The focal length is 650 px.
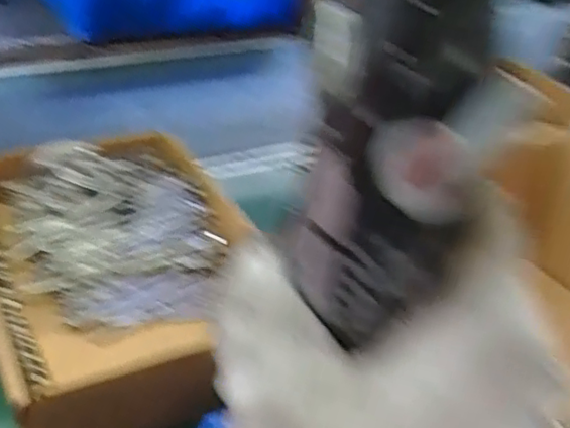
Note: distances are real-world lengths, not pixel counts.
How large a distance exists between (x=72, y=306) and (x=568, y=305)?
0.530 metres

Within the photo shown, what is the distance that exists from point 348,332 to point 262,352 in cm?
2.0

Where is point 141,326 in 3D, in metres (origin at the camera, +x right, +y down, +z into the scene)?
(-0.138, 0.108, 0.612)

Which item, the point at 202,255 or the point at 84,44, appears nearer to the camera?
the point at 202,255

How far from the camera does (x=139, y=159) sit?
2.515 ft

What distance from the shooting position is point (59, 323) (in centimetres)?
57.9

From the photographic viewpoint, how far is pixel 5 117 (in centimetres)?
111.2

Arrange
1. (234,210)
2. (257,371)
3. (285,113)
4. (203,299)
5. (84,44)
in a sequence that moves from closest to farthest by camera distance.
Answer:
(257,371), (203,299), (234,210), (285,113), (84,44)

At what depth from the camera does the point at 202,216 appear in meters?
0.722

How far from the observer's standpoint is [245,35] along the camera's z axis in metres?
1.411

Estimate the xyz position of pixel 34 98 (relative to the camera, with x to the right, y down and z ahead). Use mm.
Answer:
(-453, -208, 1159)

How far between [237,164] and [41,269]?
0.405 meters

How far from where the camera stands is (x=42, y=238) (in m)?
0.644

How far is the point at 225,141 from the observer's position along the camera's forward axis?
1090mm

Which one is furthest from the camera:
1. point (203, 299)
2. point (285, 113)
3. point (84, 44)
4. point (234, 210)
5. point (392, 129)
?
point (84, 44)

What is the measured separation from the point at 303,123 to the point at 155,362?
635 mm

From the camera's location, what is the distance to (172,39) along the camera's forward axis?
4.559ft

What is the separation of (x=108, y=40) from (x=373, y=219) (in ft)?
4.320

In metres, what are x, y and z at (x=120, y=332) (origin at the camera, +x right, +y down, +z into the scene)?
(-0.156, 0.112, 0.601)

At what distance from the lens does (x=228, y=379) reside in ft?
0.490

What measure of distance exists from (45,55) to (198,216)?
0.691 meters

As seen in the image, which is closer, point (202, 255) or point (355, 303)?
point (355, 303)

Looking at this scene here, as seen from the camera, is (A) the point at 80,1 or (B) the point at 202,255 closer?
(B) the point at 202,255
